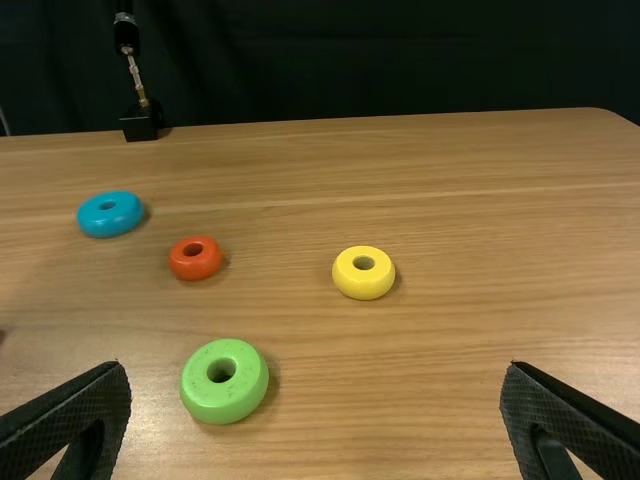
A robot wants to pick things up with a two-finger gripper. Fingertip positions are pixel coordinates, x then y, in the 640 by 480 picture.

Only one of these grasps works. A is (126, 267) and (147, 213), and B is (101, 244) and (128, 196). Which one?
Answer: B

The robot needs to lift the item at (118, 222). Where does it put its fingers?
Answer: [[70, 233], [153, 205]]

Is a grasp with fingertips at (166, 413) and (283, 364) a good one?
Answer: Yes

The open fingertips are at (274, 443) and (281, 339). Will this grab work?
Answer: No

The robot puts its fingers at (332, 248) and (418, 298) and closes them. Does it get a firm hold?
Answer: Yes

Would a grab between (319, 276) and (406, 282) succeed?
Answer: Yes

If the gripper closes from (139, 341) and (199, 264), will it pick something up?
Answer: No

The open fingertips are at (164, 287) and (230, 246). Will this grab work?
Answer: Yes

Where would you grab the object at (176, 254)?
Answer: [[159, 275], [234, 253]]

